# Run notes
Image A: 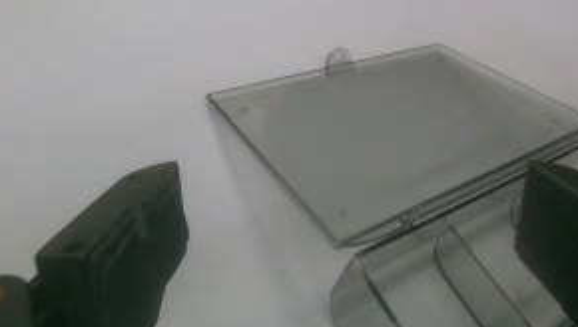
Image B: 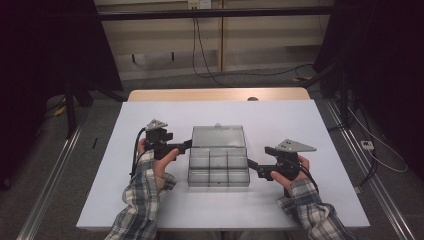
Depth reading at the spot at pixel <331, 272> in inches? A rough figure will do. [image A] 8 inches.
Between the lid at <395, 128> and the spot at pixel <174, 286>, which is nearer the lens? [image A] The spot at pixel <174, 286>.
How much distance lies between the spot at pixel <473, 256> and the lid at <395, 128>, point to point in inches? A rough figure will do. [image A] 3 inches.
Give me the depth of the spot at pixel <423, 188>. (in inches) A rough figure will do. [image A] 9 inches.
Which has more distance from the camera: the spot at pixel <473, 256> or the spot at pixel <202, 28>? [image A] The spot at pixel <202, 28>.
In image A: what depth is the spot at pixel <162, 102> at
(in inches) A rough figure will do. 9 inches.
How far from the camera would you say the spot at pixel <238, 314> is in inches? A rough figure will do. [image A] 7 inches.
